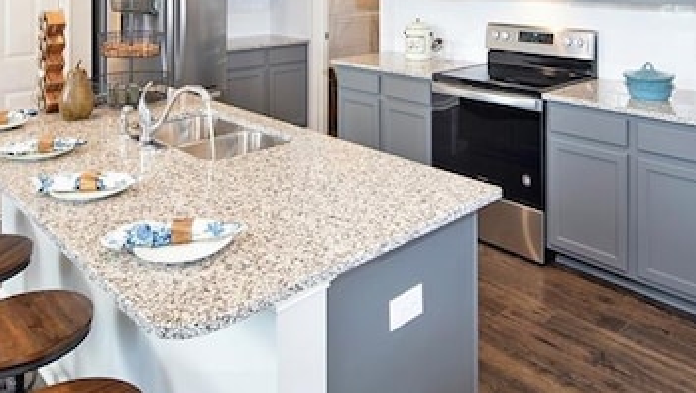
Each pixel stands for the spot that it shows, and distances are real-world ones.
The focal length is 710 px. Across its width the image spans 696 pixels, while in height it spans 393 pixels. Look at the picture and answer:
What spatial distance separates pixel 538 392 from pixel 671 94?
1652 mm

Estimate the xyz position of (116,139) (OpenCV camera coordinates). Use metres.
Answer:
(-0.86, -0.21, 2.67)

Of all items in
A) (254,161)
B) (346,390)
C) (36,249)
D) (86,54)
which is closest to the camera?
(346,390)

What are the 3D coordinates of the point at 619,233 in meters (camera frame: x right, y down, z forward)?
(1.31, 0.18, 3.34)

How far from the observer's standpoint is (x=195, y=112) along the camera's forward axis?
10.1 ft

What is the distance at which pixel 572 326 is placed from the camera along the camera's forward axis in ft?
10.2

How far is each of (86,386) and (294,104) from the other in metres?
4.55

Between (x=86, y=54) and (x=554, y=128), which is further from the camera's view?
(x=86, y=54)

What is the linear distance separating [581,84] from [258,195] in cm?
240

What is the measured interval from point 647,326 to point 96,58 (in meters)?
3.76

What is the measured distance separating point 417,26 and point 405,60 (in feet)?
0.79

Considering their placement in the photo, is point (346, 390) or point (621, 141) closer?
point (346, 390)

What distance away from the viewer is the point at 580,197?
348 cm

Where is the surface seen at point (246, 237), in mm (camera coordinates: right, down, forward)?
(-234, 93, 1682)

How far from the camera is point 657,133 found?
3068mm

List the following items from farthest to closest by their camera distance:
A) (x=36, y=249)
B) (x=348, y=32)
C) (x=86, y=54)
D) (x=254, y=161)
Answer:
(x=348, y=32), (x=86, y=54), (x=36, y=249), (x=254, y=161)

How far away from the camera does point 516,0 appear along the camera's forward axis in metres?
4.24

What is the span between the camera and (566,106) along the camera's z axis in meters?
3.43

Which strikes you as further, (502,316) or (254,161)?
(502,316)

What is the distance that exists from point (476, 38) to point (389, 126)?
32.4 inches

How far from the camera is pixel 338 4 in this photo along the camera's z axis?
20.2 feet

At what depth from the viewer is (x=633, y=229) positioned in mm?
3274

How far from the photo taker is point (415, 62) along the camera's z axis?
464 cm
